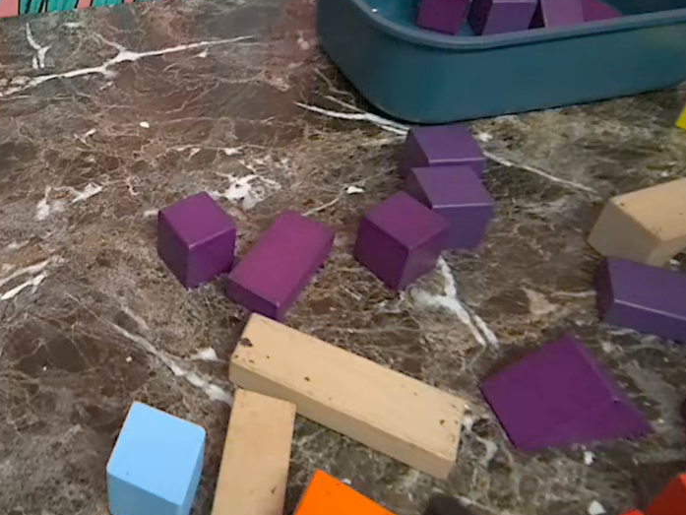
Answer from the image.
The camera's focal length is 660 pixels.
What's the depth to the dark blue storage bin located at (485, 80)? 44.5 centimetres
What's the depth to the surface at (611, 461)? 32.8 centimetres
What's the depth to the surface at (145, 513)? 24.6 centimetres
What's the depth to the surface at (347, 44)? 45.7 centimetres
What's the depth to the surface at (88, 16)? 50.4 centimetres
What's the depth to the surface at (632, 55)? 47.8 centimetres
